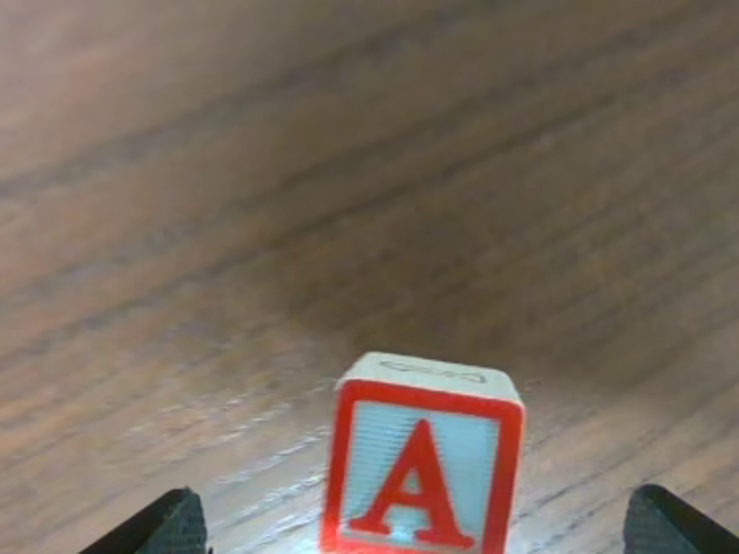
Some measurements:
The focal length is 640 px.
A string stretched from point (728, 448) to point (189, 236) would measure 0.116 meters.
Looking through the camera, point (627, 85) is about 0.122 meters away.
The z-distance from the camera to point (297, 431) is 0.131 meters.
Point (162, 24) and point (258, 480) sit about 0.095 meters from each other.
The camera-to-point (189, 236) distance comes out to 0.133 meters.
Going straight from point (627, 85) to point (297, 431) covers 0.095 meters.
